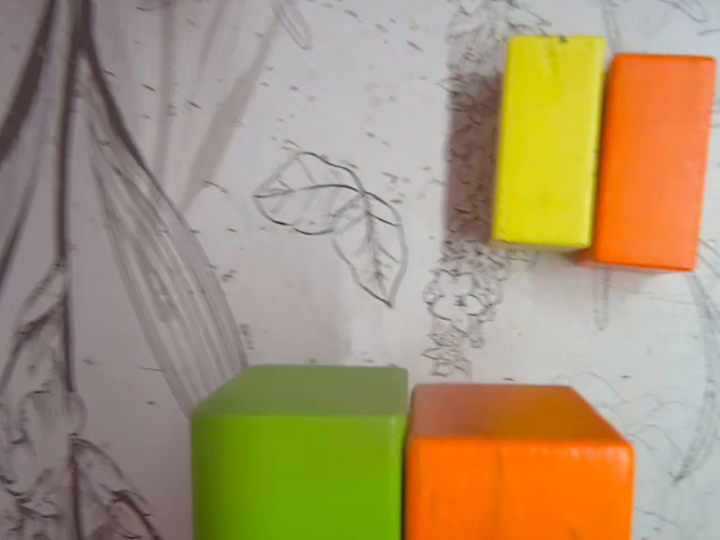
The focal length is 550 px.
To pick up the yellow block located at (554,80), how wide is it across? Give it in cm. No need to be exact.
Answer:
3 cm
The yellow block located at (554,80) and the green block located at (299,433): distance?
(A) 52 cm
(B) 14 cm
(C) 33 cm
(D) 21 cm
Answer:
(B) 14 cm
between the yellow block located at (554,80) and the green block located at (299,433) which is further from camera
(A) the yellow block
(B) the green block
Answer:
(A) the yellow block
